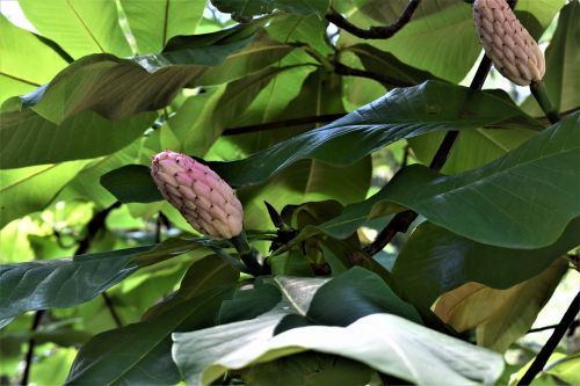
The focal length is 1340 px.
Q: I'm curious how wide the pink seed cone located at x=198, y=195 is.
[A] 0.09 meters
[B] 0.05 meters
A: B
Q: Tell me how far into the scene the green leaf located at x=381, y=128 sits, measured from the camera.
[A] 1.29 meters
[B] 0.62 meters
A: A
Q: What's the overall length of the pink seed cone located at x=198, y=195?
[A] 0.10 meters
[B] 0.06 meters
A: A
